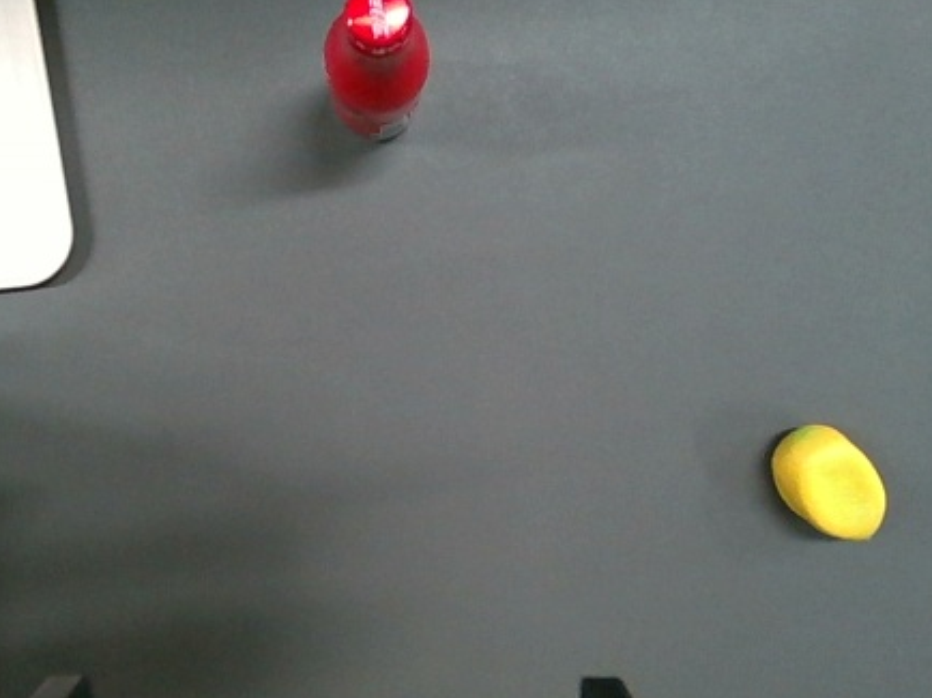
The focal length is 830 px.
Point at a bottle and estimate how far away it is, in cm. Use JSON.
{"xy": [376, 54], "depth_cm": 35.9}
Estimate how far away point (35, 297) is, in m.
0.533
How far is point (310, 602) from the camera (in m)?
0.574
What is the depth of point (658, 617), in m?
0.584
